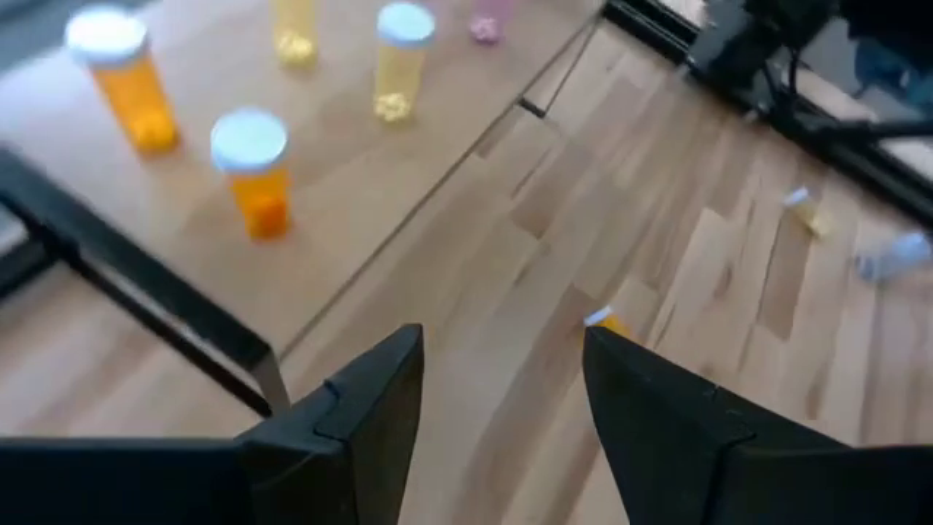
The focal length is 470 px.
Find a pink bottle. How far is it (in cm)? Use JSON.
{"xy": [490, 35], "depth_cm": 32.5}
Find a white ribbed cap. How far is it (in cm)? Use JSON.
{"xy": [105, 34], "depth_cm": 17.7}
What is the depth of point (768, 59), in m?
0.589
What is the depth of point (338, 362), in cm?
35.2
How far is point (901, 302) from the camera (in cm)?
54.0
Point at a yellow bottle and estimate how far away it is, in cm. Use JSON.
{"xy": [403, 56], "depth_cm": 23.2}
